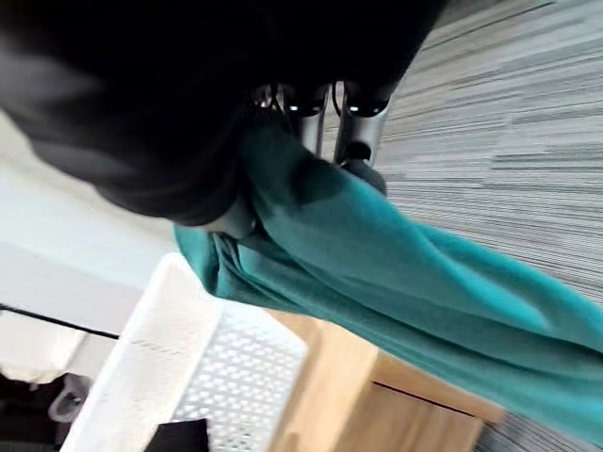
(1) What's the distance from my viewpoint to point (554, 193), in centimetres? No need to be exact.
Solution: 74 cm
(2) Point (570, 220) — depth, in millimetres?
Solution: 696 mm
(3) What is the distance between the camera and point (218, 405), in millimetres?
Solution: 252 mm
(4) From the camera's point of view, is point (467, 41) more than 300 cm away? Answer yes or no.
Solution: No
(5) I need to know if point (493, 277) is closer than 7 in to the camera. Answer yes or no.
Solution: Yes
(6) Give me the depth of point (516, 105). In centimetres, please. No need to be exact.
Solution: 91 cm
